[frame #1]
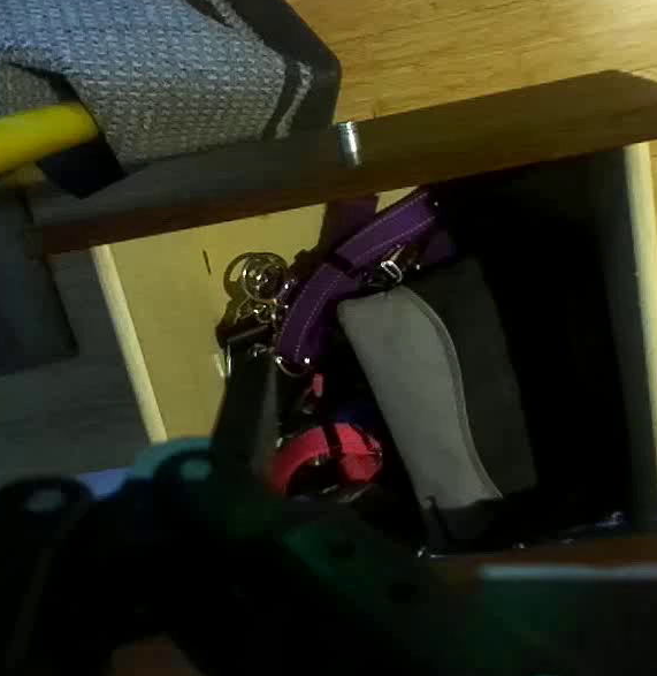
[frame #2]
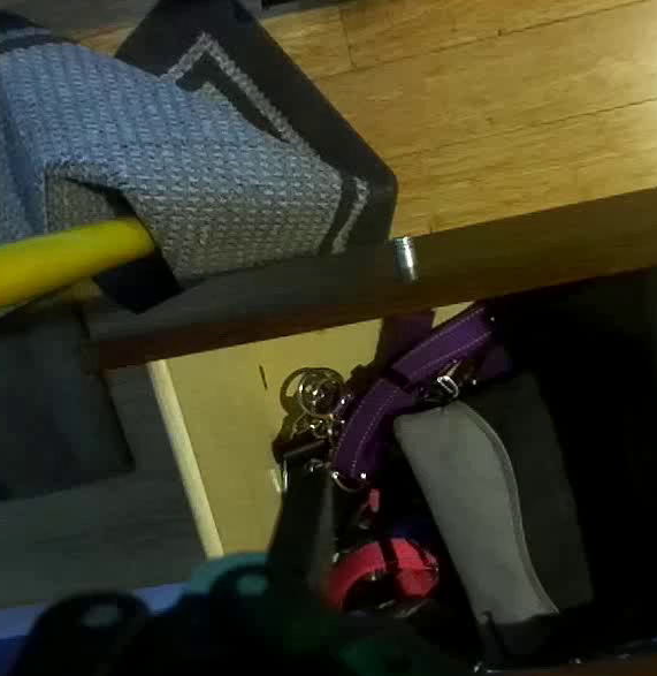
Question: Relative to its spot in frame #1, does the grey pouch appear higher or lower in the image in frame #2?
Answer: lower

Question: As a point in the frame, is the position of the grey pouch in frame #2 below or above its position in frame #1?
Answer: below

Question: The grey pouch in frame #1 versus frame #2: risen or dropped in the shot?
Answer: risen

